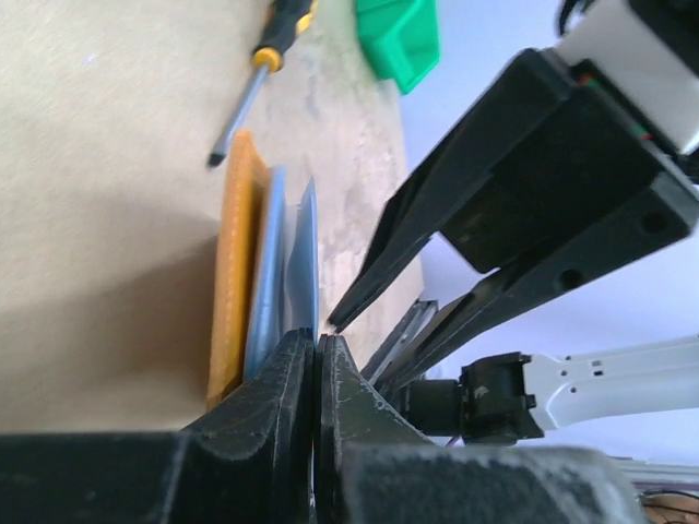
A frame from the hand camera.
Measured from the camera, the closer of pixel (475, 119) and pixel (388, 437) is pixel (388, 437).
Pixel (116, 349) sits 0.187m from the camera.
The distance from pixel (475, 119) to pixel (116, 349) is 0.165m.
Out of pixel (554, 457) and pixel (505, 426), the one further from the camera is pixel (505, 426).
